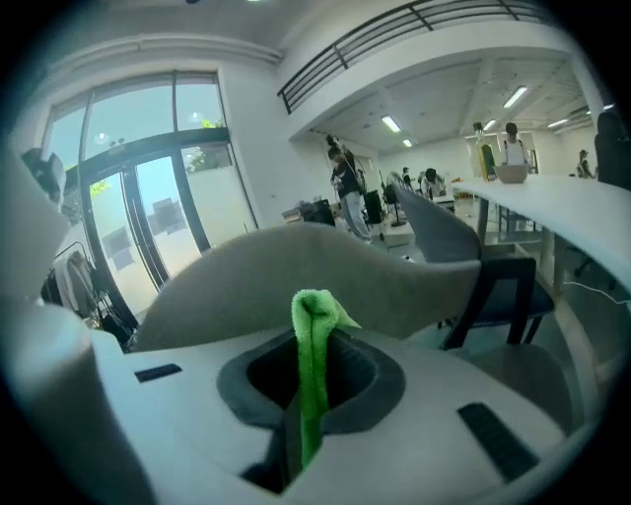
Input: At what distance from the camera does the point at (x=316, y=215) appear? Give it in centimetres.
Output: Approx. 204.6 cm
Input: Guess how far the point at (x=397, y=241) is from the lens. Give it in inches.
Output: Approx. 76.3 in
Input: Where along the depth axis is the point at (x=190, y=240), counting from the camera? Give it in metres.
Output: Approx. 1.814 m
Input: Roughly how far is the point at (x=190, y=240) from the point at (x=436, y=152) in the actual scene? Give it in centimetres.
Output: Approx. 682.4 cm
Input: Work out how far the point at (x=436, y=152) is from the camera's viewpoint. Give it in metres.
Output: Approx. 3.536 m
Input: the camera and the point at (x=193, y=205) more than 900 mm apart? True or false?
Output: True
